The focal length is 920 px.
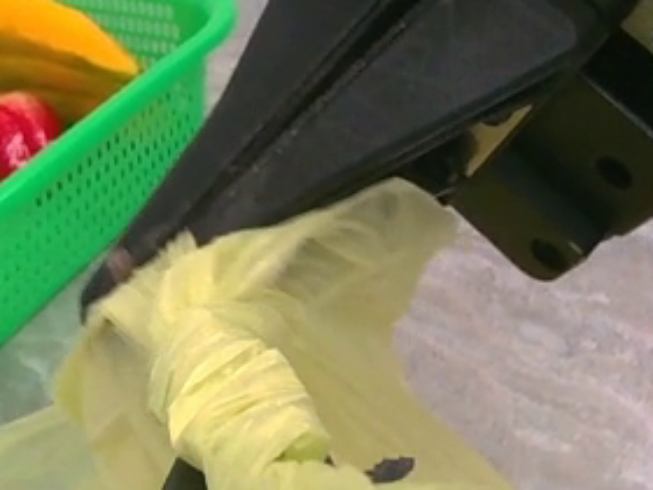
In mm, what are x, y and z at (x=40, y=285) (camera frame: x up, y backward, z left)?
(-21, -455, 144)

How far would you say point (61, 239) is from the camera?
455 mm

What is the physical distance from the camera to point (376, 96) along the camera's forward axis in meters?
0.13

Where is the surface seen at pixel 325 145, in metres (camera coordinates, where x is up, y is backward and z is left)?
(0.014, -0.125, 0.000)

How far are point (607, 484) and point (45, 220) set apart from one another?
0.27 metres

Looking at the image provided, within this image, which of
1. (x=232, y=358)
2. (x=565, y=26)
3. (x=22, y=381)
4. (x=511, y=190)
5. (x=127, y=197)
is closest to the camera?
(x=232, y=358)

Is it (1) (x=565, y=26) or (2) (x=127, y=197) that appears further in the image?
(2) (x=127, y=197)

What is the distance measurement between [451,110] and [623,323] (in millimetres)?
320

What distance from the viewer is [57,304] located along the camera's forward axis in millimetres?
470

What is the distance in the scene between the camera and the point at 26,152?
1.723ft

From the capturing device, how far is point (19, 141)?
52.5 centimetres

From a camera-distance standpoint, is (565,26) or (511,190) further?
(511,190)

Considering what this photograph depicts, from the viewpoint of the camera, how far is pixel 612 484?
36.1 centimetres

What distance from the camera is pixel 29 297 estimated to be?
0.45m

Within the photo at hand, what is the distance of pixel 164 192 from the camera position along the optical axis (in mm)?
124

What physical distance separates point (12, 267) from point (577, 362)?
25.8 centimetres

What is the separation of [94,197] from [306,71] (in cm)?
35.9

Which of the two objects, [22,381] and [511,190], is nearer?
[511,190]

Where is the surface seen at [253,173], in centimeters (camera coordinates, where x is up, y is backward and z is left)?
(1.0, -12.5, 1.0)

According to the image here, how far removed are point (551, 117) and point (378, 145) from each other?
0.05 metres

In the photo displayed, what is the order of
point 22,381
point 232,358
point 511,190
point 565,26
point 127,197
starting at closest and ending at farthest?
point 232,358 < point 565,26 < point 511,190 < point 22,381 < point 127,197

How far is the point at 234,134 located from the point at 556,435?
0.947 ft

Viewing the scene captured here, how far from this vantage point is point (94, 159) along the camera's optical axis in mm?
450
